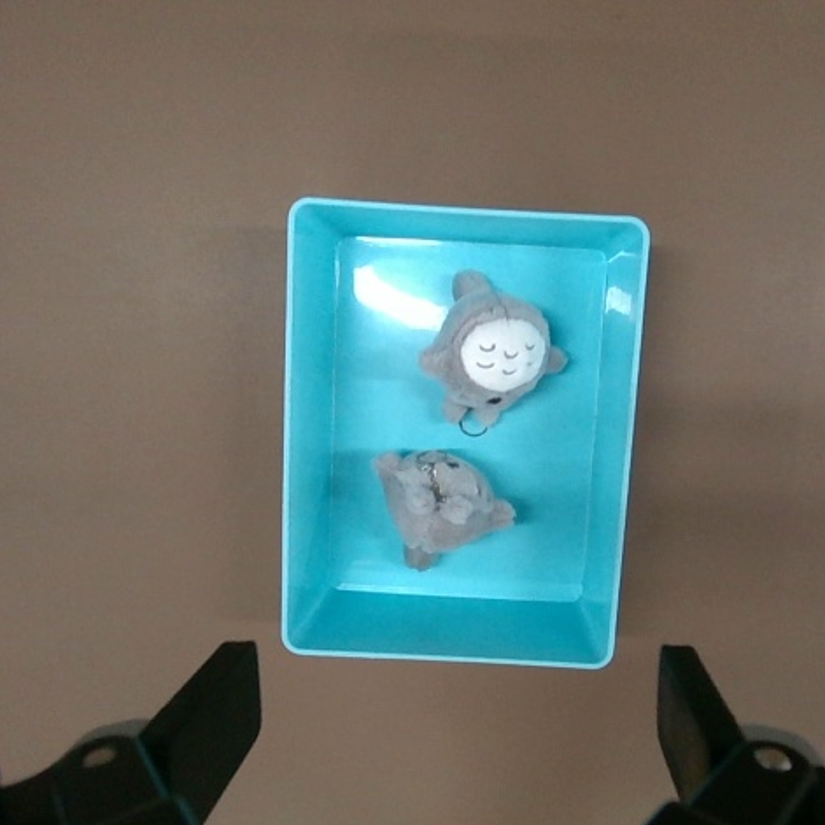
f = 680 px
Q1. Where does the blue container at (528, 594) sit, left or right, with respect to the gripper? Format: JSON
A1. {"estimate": "right"}

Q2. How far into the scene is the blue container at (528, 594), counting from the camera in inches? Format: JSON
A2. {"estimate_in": 23.3}

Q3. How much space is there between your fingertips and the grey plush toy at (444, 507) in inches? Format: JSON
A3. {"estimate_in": 13.0}

